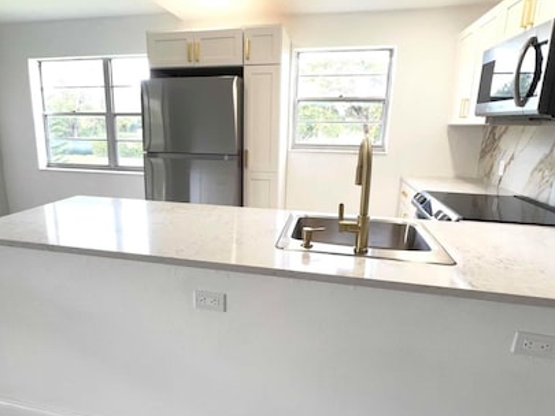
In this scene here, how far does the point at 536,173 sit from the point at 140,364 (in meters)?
2.64

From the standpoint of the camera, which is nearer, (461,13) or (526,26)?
(526,26)

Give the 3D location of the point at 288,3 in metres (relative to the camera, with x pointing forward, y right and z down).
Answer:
(2.95, 0.07, -1.74)

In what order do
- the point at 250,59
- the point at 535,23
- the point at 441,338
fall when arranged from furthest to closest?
the point at 250,59
the point at 535,23
the point at 441,338

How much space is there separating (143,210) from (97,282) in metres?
0.53

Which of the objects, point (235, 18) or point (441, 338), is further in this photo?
point (235, 18)

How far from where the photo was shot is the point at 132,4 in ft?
10.8

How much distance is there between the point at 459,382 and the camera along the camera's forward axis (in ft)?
3.88

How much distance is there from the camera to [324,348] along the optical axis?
1233 mm

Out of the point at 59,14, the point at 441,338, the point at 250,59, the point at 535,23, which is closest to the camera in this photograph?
the point at 441,338

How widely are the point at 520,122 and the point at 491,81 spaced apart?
315mm

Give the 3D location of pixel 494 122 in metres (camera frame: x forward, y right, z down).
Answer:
(2.42, 1.41, -0.57)

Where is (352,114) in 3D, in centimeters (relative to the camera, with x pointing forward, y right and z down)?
(351, 72, -93)

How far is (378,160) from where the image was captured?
11.4ft

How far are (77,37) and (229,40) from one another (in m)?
2.11

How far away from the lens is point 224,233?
1443mm

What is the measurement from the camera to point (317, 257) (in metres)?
1.22

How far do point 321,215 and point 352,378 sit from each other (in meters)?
0.71

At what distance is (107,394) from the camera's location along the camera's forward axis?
1.45 metres

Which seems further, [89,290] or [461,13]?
[461,13]

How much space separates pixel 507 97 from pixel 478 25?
995mm

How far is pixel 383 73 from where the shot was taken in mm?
3401

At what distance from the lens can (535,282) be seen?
1.08m
